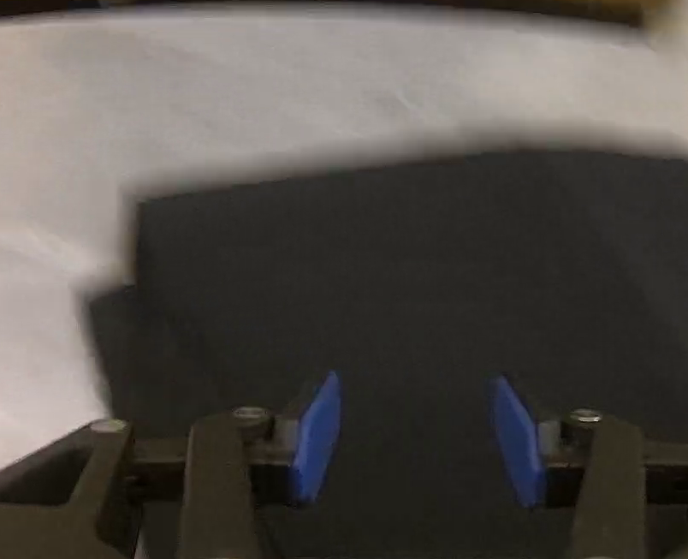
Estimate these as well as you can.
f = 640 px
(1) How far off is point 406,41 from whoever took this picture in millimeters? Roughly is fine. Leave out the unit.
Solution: 481
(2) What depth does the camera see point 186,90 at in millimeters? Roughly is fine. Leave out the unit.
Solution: 397
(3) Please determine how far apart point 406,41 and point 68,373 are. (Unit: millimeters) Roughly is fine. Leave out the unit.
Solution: 368
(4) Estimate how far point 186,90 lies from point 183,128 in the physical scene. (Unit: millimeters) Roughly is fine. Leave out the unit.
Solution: 46
